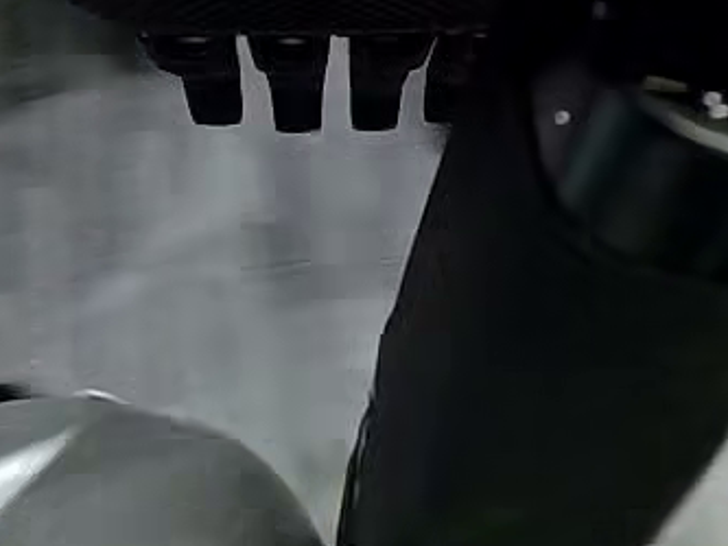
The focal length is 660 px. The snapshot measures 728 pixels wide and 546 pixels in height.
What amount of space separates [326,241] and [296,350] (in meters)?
0.115

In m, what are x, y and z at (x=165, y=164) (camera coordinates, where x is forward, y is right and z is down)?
(0.658, -0.201, -0.110)

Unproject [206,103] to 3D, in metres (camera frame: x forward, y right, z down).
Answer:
(0.138, -0.034, -0.036)

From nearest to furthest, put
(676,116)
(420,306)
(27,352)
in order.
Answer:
(676,116) < (420,306) < (27,352)

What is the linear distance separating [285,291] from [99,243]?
185 mm

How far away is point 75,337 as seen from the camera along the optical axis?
612 millimetres

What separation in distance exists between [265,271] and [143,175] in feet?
0.512

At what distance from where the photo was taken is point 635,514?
6.9 centimetres

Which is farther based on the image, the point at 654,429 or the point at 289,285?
the point at 289,285

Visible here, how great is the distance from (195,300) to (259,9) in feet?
1.937

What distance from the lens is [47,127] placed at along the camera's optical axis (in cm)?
64.0

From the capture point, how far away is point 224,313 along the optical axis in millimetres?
644

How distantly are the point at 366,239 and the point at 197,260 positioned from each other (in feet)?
0.566

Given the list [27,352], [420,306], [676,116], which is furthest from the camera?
[27,352]

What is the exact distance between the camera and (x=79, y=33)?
665 mm

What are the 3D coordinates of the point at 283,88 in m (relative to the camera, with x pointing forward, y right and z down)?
(0.133, -0.016, -0.038)

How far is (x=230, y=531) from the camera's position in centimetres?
13.4

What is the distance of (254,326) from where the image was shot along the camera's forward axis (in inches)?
25.51

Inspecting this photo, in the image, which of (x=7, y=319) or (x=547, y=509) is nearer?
(x=547, y=509)

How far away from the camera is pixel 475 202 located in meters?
0.058

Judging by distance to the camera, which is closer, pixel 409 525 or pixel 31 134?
pixel 409 525

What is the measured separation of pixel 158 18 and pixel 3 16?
711 millimetres

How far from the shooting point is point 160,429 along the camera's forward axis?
17.7cm
